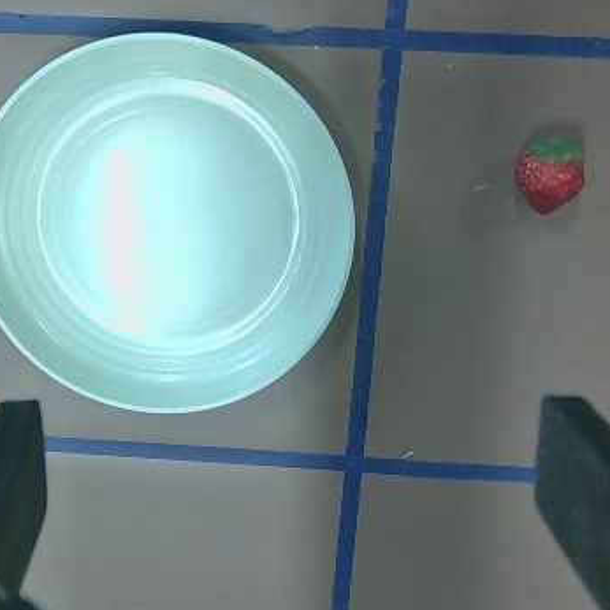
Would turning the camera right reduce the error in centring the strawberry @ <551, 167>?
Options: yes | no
yes
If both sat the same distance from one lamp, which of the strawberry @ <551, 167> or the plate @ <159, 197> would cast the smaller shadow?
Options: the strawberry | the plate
the strawberry
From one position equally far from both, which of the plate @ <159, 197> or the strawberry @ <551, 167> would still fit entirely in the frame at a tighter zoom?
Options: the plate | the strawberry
the strawberry
